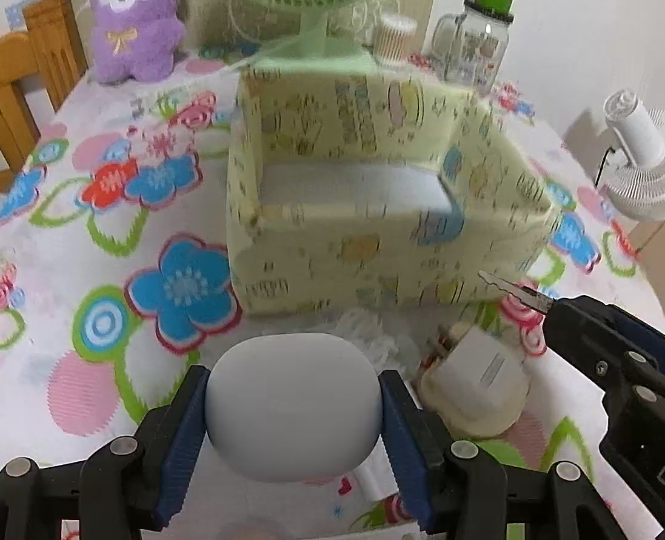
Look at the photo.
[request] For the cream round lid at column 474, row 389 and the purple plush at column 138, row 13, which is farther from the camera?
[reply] the purple plush
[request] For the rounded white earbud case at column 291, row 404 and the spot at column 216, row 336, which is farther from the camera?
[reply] the spot at column 216, row 336
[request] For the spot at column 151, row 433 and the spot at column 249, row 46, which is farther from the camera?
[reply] the spot at column 249, row 46
